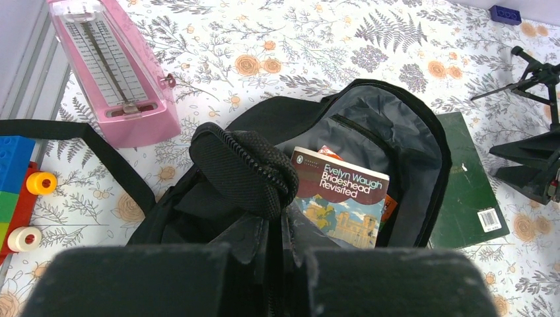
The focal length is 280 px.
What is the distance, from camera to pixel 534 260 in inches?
18.10

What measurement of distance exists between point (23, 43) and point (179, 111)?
0.832 feet

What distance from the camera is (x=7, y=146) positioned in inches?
12.52

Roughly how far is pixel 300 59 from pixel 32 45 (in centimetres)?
40.2

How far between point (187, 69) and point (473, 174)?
489mm

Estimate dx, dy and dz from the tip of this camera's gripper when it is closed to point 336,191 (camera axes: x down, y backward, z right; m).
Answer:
(0.019, -0.201, 0.070)

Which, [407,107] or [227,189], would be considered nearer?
[227,189]

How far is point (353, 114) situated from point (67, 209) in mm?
393

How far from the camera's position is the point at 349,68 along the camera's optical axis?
493mm

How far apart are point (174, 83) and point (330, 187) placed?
0.832ft

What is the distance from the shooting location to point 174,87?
0.419 m

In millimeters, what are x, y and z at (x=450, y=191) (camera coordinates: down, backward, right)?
(47, -447, 268)

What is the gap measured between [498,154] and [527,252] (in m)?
0.173

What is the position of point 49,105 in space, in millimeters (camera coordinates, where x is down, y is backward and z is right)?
(-77, -383, -316)

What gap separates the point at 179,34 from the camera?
1.460 ft

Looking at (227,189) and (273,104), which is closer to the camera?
(227,189)

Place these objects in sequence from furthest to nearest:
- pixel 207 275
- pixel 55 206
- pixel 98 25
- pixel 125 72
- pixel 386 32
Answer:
pixel 386 32, pixel 55 206, pixel 125 72, pixel 98 25, pixel 207 275

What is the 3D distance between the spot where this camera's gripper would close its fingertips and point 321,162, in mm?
217

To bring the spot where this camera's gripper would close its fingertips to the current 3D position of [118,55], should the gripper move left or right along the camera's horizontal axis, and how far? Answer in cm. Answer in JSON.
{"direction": "left", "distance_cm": 15.0}

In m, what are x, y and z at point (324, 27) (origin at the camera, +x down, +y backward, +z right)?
(-0.241, -0.507, 0.077)

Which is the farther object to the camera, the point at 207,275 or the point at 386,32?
the point at 386,32

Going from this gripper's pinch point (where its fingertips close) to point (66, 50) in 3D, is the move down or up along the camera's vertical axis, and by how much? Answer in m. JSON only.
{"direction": "up", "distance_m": 0.115}

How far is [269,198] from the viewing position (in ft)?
0.330

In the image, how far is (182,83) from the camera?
0.423 meters

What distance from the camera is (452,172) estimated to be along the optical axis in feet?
1.500

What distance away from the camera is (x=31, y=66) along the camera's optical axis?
1.314 ft

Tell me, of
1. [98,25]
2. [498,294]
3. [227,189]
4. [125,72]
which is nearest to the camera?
[227,189]
